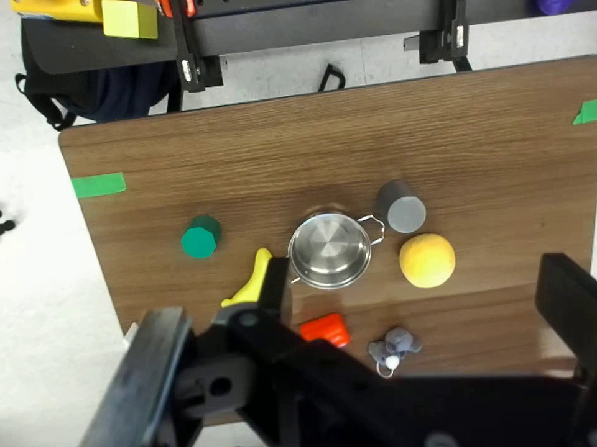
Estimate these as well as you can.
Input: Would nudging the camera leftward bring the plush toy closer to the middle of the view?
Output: No
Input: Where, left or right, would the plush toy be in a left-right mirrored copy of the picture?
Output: Left
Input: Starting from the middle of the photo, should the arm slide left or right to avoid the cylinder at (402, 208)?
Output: Left
